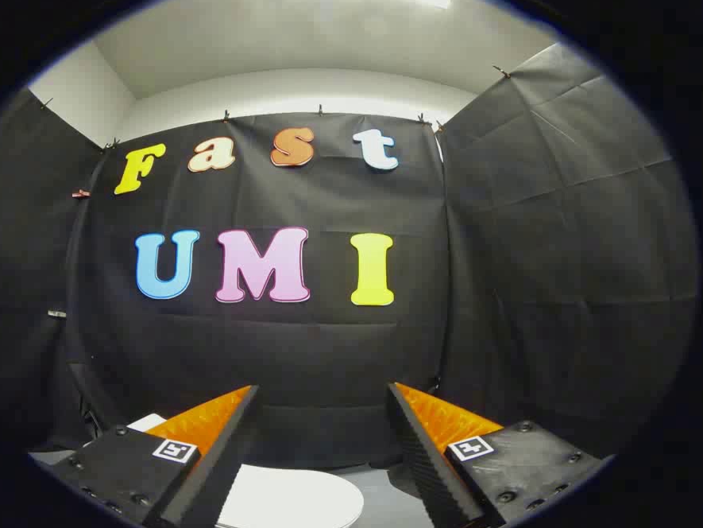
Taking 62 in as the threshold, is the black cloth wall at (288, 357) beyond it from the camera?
no
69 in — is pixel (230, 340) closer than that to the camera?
yes
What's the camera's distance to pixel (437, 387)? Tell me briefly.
Close to 38.6 in.
